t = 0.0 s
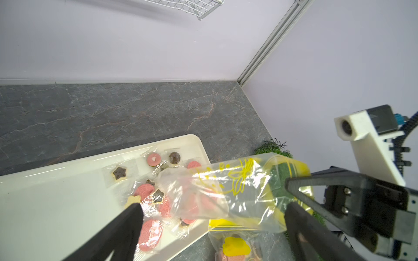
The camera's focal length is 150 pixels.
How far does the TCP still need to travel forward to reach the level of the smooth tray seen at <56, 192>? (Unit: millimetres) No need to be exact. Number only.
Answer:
120
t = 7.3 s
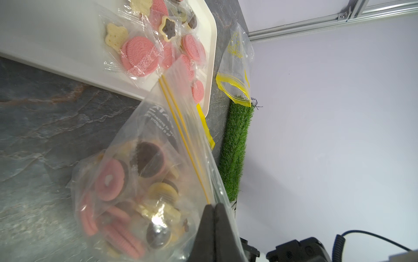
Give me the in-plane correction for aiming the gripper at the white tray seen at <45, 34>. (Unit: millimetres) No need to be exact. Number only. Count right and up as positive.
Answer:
[-144, +99]
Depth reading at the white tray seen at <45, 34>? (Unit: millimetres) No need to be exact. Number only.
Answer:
127
